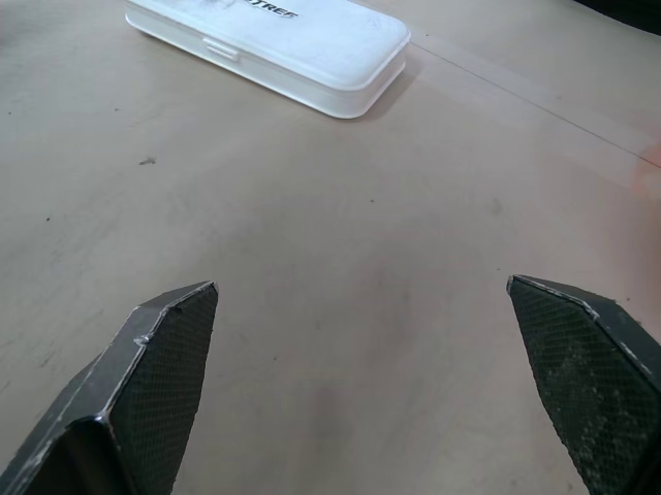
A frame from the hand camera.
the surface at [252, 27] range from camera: 22.7 cm
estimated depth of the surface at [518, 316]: 9.9 cm
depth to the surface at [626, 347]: 6.4 cm
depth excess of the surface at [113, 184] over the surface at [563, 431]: 10.7 cm
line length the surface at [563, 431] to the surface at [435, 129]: 19.7 cm
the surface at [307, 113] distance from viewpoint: 23.5 cm
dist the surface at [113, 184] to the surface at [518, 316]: 17.5 cm
